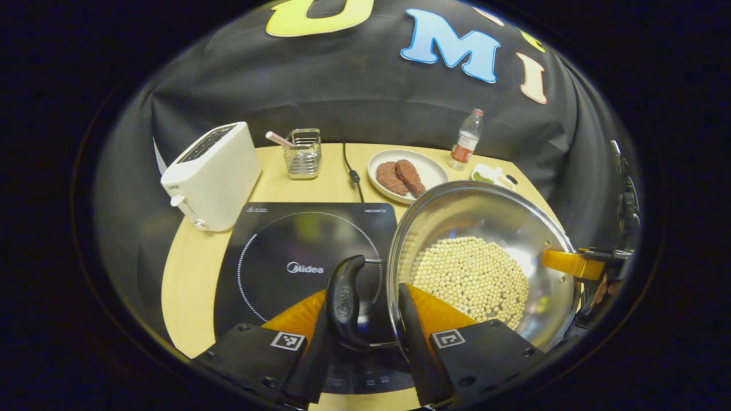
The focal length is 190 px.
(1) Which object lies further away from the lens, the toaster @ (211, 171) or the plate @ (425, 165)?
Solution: The plate is more distant.
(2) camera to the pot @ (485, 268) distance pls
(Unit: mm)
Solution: About 196 mm.
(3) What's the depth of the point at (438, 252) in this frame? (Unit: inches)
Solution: About 8.4 in.
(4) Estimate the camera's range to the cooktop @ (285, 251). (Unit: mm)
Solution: The depth is 244 mm.
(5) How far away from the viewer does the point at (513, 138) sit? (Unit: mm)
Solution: I'd say 511 mm.
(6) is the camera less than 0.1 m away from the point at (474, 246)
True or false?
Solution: False.
